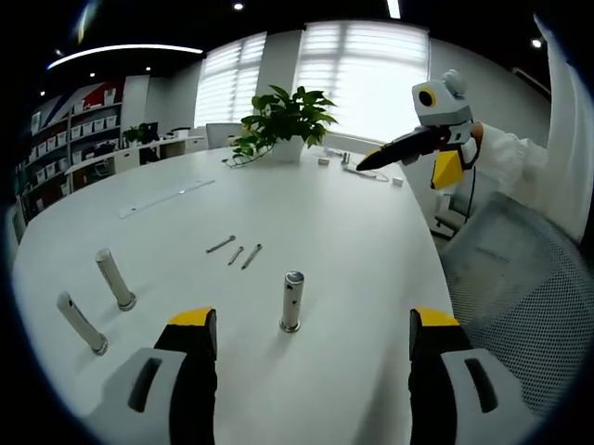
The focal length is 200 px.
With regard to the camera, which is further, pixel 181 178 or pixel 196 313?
pixel 181 178

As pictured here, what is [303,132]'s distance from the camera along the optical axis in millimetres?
737

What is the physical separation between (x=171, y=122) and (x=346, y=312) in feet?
17.532

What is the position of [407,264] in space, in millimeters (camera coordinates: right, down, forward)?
(150, 58, 268)

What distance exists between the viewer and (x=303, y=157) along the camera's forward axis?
1048 mm

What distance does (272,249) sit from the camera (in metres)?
0.264

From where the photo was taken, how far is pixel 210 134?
1.337 m

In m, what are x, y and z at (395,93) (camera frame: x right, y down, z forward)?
(1.017, -1.571, 1.759)

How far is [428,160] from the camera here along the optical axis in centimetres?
189.9

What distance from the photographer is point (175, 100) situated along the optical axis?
3.116 m

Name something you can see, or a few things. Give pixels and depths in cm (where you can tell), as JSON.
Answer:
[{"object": "white pot", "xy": [289, 147], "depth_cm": 78.6}, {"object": "white sleeve", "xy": [505, 153]}, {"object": "leafy green plant", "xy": [283, 107], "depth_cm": 74.6}]

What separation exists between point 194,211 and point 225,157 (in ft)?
2.091

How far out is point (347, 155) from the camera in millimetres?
1038

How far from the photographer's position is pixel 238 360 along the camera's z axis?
12.3cm

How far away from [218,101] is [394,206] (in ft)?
12.059

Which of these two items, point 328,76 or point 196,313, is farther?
point 328,76

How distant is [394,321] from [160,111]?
581.6 centimetres

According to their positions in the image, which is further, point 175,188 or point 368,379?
point 175,188
